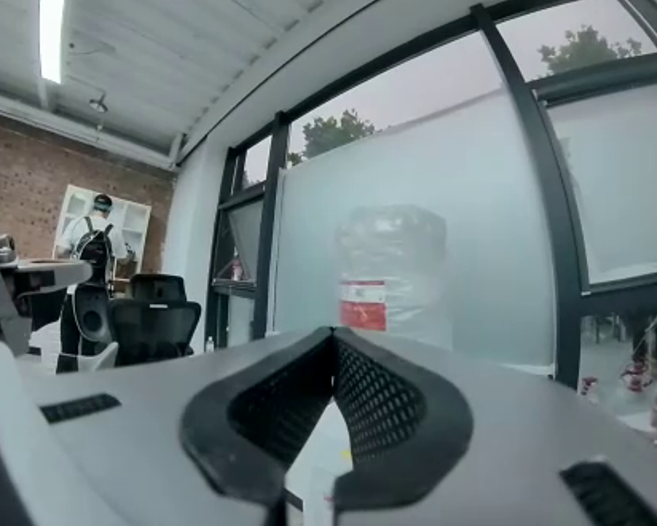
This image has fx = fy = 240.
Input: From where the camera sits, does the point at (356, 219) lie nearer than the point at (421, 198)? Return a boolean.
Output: true
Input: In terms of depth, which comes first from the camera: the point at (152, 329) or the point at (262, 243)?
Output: the point at (152, 329)
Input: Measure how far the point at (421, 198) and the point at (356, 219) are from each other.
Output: 73.0 centimeters
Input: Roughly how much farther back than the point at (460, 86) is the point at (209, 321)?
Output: 141.8 centimeters
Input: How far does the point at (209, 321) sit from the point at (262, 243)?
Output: 120.1 centimeters
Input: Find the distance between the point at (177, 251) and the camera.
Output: 242.1 centimeters
